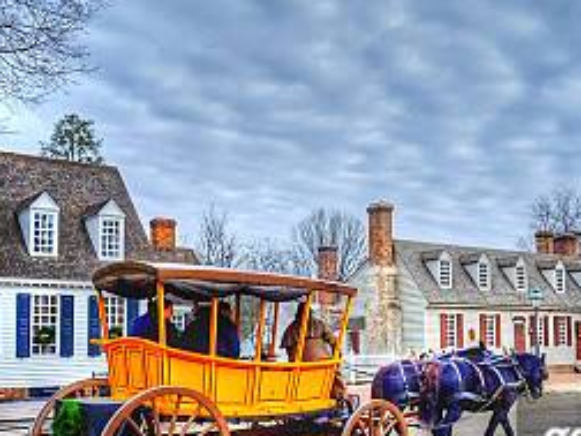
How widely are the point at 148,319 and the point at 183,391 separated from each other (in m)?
1.37

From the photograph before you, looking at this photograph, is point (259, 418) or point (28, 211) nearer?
point (259, 418)

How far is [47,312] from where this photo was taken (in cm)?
2517

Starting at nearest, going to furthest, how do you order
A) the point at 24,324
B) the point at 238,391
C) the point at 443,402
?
the point at 238,391, the point at 443,402, the point at 24,324

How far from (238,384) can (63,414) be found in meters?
1.77

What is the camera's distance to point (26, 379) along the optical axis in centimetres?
2439

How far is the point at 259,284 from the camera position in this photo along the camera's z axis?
8731 mm

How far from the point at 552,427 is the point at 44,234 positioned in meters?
17.5

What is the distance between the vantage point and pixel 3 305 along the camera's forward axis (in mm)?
24412

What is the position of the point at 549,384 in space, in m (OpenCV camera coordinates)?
(10.54, 6.73, 30.27)

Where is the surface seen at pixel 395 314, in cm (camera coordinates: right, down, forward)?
(524, 482, 3816)

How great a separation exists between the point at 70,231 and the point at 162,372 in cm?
2036

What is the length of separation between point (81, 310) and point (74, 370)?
190 cm

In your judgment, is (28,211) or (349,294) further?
(28,211)

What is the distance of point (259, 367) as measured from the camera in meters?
8.49

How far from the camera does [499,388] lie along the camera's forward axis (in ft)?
36.6

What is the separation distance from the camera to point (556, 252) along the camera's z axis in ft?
160

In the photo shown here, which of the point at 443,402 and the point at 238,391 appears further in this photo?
the point at 443,402

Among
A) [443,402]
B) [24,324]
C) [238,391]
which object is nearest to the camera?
[238,391]

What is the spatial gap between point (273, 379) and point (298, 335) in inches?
24.0

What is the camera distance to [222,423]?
25.5 feet

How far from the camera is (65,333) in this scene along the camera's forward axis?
82.9 ft

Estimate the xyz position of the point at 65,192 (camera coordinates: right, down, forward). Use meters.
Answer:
(-7.72, -0.78, 28.77)
